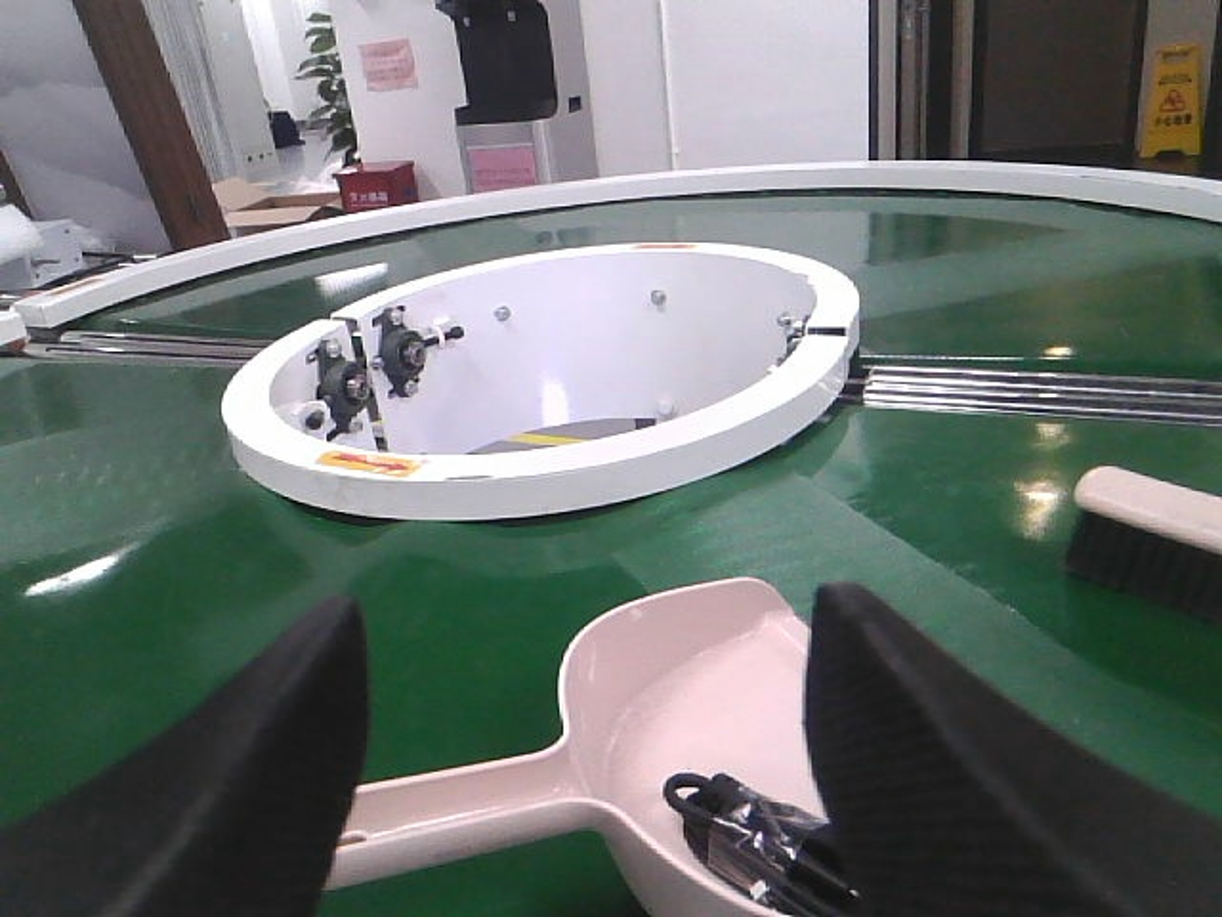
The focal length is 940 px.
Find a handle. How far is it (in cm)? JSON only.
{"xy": [443, 816], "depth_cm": 32.2}
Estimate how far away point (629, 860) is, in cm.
33.2
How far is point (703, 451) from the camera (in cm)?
65.4
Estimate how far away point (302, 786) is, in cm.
9.5
